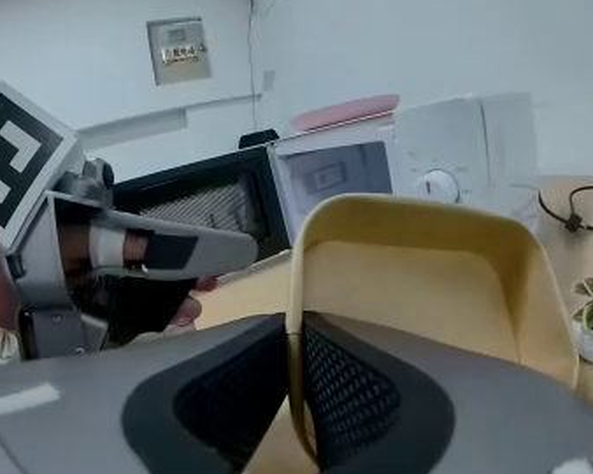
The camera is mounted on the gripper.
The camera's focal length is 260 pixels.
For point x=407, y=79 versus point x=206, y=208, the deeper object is point x=407, y=79.
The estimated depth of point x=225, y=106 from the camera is 196 centimeters.
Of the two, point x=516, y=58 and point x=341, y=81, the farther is point x=341, y=81.
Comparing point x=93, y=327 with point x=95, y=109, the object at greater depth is point x=95, y=109.
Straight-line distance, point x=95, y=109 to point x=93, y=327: 216 centimeters.
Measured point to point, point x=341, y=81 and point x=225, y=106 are 107 centimeters apart.
